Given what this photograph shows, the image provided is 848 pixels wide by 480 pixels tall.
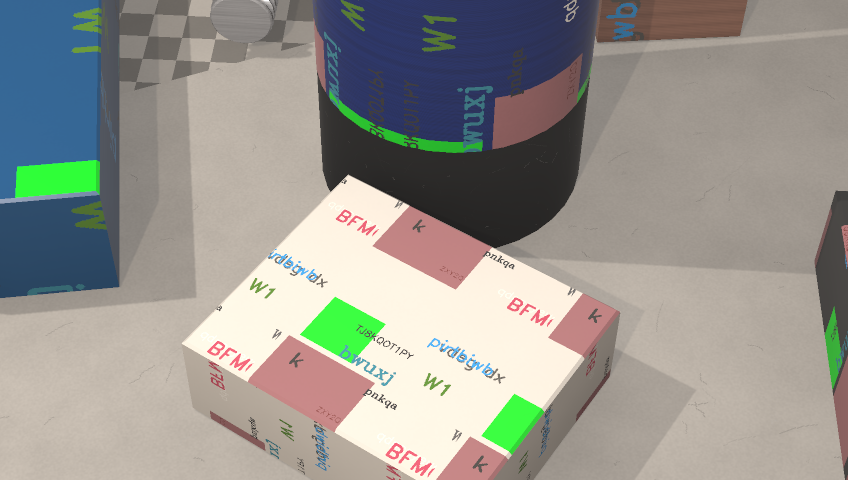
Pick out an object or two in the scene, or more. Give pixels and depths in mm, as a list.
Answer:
- box (399, 350): 374 mm

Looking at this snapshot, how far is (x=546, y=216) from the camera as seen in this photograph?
43.8cm

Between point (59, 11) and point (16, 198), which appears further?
point (59, 11)

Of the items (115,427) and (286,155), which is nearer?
(115,427)

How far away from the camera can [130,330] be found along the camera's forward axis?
414 millimetres

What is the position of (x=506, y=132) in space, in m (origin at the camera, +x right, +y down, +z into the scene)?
(0.021, -0.028, 0.400)

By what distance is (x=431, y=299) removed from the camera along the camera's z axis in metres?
0.39

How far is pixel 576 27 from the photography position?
1.280 ft

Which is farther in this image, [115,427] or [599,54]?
[599,54]

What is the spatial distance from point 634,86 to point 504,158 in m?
0.09

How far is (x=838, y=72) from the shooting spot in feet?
1.59

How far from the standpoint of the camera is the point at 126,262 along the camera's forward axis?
430 mm

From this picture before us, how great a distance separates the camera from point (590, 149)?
0.46 metres

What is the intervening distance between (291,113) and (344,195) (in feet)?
0.23

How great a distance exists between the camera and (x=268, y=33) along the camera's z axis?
47.7cm

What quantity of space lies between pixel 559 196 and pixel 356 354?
93 mm

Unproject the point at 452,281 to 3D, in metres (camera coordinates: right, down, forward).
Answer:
(0.007, 0.010, 0.389)

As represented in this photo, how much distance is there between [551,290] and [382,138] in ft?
0.20
